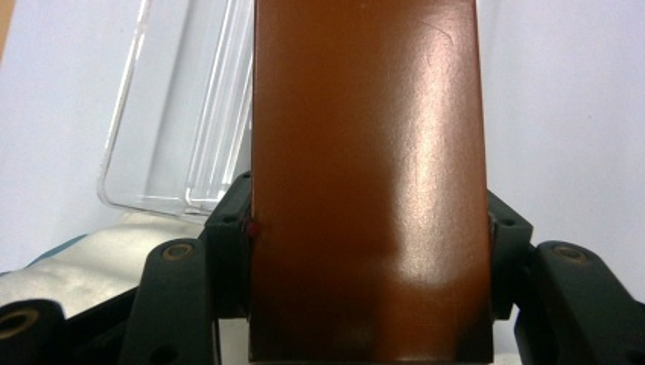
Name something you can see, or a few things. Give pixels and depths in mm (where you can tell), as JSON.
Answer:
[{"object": "clear tray", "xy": [163, 120]}, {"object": "brown box", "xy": [367, 175], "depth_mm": 78}]

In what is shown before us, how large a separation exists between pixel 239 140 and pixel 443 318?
19.2 centimetres

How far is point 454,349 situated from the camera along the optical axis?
0.245ft

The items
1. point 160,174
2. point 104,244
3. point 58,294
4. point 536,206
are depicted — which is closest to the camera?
point 58,294

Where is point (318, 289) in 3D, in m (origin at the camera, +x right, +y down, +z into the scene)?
(-0.001, 0.025, 0.077)

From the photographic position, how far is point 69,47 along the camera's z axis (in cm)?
26.4

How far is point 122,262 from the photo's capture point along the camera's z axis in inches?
6.05

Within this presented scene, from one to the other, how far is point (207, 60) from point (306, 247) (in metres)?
0.21

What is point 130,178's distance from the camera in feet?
0.80

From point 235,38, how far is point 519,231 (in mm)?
234

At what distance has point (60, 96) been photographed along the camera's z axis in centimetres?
26.1

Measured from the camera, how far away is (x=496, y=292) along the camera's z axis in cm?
7.9

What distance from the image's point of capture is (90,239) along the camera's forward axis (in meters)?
0.16

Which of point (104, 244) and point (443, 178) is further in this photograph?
point (104, 244)

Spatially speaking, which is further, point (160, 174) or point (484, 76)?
point (160, 174)

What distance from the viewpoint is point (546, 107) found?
20.8 centimetres

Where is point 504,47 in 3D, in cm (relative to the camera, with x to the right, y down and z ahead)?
(11.9, -8.9, 21.5)
